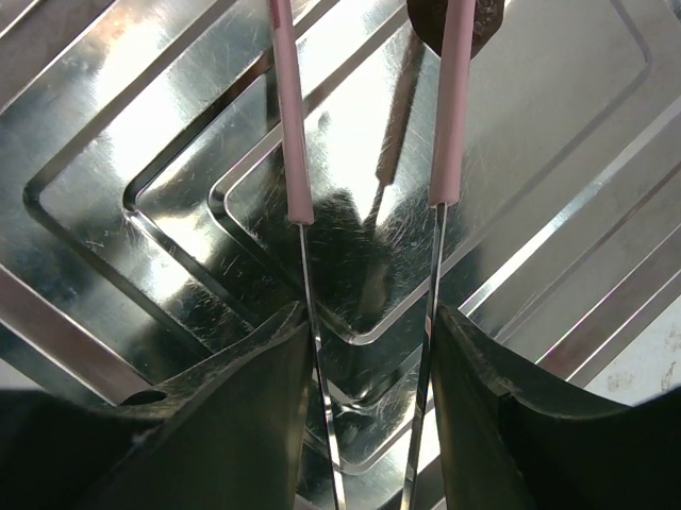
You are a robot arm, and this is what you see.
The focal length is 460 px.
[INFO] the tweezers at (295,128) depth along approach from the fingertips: 0.045 m
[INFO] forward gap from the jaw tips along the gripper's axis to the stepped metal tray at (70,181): 0.041 m
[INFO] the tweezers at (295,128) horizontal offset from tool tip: left by 0.024 m
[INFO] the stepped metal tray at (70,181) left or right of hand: left
